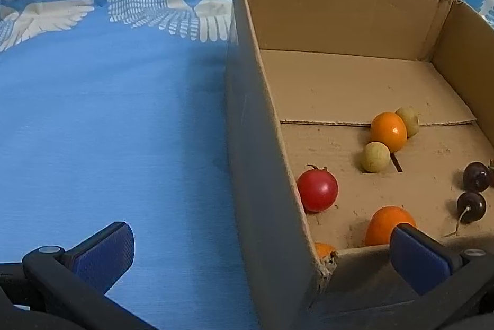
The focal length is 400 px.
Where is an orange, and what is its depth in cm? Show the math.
Pixel: (391, 213)
Edges: (364, 237), (407, 211)
Apparent size = √((407 - 364)² + (237 - 211)²) = 50 px
True size ≈ 3.6 cm
Distance from the camera = focal length × true size / apparent size = 400 × 3.6 / 50 = 28.8 cm
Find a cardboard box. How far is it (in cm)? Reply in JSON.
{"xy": [323, 53], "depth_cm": 48.4}
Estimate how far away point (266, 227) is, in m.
0.214
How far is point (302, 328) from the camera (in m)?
0.171
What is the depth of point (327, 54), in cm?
48.3
